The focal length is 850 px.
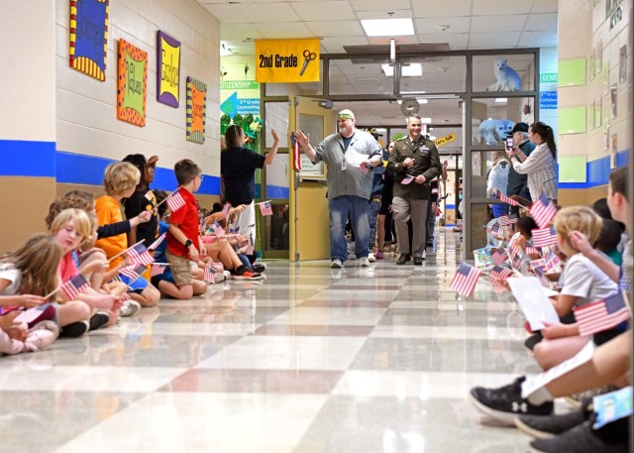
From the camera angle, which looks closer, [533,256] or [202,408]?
[202,408]

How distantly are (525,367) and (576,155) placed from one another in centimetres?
431

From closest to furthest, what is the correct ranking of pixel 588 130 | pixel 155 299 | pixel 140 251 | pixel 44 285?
pixel 44 285 < pixel 140 251 < pixel 155 299 < pixel 588 130

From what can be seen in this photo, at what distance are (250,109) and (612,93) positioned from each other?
20.4 ft

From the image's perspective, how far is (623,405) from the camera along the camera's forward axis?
1.28 metres

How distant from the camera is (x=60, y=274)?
12.6 feet

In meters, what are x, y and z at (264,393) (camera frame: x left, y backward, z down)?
(0.16, -2.64, 0.52)

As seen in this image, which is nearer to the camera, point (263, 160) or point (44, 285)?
point (44, 285)

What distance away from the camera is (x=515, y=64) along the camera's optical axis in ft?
37.2

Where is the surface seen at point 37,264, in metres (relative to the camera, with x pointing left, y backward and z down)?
(1.12, -3.40, 0.15)

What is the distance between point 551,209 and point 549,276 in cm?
96

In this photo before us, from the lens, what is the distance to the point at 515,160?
784cm

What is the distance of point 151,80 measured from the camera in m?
7.37

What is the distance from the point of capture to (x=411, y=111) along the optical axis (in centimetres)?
1128

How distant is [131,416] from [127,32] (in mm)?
5000

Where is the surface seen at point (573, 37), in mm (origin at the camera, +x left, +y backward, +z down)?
(-2113, -7023, -1561)

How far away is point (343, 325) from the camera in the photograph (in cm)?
425

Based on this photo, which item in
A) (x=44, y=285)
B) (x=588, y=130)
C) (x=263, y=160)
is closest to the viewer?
(x=44, y=285)

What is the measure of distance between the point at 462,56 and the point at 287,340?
837 cm

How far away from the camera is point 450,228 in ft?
106

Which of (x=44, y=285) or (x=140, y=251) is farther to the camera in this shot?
(x=140, y=251)

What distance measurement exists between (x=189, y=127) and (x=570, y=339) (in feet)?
20.9

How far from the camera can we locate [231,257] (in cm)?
738
